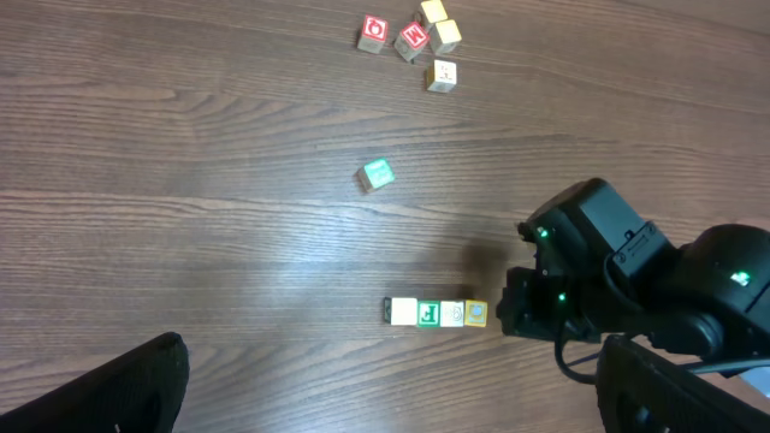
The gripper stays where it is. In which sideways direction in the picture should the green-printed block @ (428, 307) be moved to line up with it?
Left

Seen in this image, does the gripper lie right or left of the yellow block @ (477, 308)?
Left

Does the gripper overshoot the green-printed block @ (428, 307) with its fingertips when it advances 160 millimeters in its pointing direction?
No

